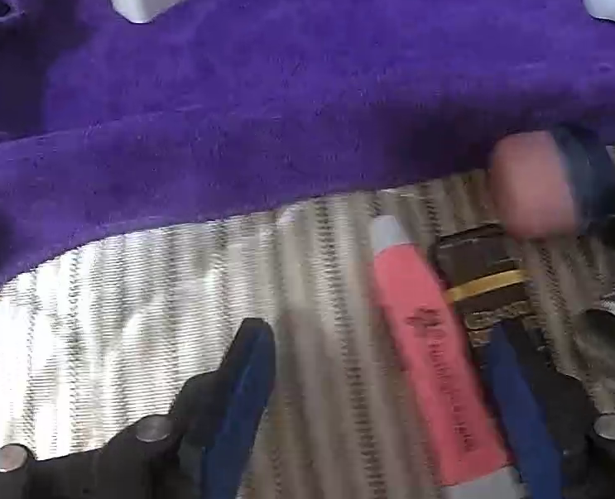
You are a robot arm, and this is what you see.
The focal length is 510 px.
the depth at point (x=197, y=339)? Use a full sentence.
The depth of point (x=197, y=339) is 13.7 centimetres.
Give me the range from the camera to point (x=374, y=179). Use a full sentence.
The camera's distance to point (x=374, y=179) comes out to 14.8 centimetres.
At what distance from the camera does point (x=46, y=490) appear? Use a full sentence.
In camera coordinates, point (x=46, y=490) has a depth of 7.3 centimetres.
So how far away from us is point (x=497, y=463) in this picture? Use a full sentence.
The camera sees point (x=497, y=463) at a depth of 10.9 centimetres.
